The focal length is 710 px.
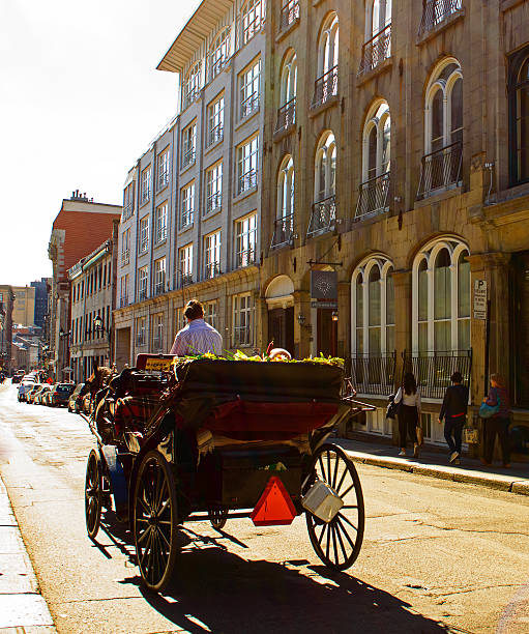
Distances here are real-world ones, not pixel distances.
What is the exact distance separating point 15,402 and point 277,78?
3668cm

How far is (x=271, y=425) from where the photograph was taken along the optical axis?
5262mm

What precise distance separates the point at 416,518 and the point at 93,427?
390cm

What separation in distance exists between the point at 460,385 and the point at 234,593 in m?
10.0

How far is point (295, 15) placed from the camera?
26.4 meters

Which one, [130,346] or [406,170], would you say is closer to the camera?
[406,170]

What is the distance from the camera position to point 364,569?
19.0 ft

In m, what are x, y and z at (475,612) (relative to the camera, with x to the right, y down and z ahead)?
(1.38, 1.94, 4.68)

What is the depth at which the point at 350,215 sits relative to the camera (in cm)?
2162

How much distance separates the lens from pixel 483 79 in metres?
15.9

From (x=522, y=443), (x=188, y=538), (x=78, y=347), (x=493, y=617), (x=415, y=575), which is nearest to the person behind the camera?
(x=493, y=617)

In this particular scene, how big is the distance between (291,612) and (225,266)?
27.9 m

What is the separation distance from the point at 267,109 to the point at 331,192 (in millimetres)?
6700

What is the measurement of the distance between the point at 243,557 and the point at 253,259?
77.7 feet

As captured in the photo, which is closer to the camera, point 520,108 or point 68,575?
point 68,575

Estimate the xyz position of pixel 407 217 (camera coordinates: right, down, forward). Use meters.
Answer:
(3.71, -2.59, 18.56)

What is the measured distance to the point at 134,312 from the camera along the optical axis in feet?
163

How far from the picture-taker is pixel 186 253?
39.3m

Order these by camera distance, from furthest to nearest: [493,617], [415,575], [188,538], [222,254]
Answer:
[222,254], [188,538], [415,575], [493,617]

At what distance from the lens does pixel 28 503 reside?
9000 millimetres

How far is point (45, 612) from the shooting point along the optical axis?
460 cm

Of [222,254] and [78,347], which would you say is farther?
[78,347]

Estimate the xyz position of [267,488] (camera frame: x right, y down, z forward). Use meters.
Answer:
(0.02, 1.26, 5.26)
